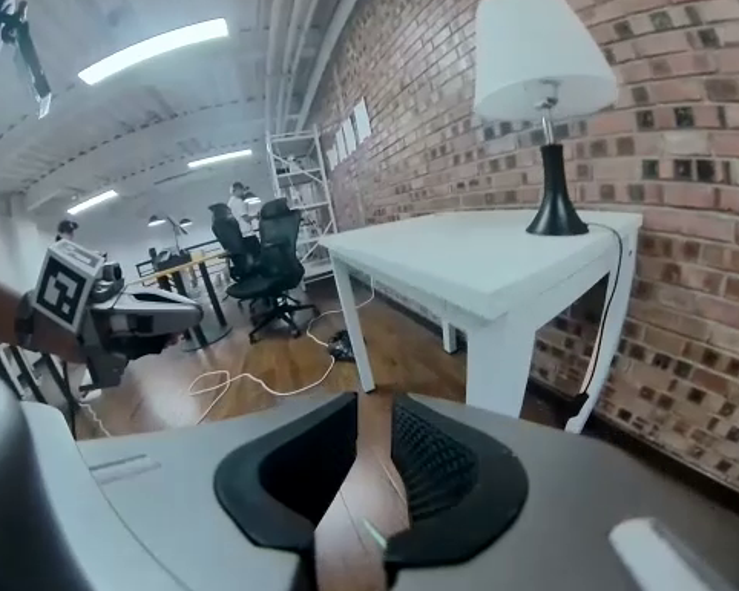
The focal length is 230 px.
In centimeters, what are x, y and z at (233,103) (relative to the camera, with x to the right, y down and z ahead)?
(-213.7, -295.2, 261.5)

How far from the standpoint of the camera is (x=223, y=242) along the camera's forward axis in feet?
7.047

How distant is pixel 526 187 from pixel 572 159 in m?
0.179

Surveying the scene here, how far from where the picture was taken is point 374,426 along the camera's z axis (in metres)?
0.901

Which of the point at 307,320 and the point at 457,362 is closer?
the point at 457,362

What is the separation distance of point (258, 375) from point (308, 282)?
1790mm

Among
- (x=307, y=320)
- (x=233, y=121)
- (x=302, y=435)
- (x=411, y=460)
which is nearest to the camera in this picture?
(x=302, y=435)

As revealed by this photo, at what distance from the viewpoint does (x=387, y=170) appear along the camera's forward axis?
1.370 meters

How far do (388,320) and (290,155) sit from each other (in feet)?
8.566

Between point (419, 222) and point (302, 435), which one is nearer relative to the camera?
point (302, 435)

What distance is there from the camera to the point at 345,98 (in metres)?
1.520

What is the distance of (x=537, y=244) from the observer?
0.815ft

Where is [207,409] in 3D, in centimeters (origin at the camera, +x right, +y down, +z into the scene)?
(-91.2, 65.6, 109.6)

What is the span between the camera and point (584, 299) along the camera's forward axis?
55.4 cm

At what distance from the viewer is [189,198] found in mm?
4043

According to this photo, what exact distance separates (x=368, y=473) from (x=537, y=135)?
1241 millimetres

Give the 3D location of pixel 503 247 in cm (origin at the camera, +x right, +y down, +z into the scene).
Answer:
(16.6, -5.9, 25.8)

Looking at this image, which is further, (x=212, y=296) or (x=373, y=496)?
(x=212, y=296)

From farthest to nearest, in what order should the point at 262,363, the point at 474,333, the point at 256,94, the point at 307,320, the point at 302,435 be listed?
the point at 256,94 → the point at 307,320 → the point at 262,363 → the point at 474,333 → the point at 302,435

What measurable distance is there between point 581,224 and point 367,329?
59.22 inches

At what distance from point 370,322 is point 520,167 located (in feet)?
4.639

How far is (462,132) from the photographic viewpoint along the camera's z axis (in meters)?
0.765

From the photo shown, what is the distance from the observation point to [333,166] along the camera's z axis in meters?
2.295
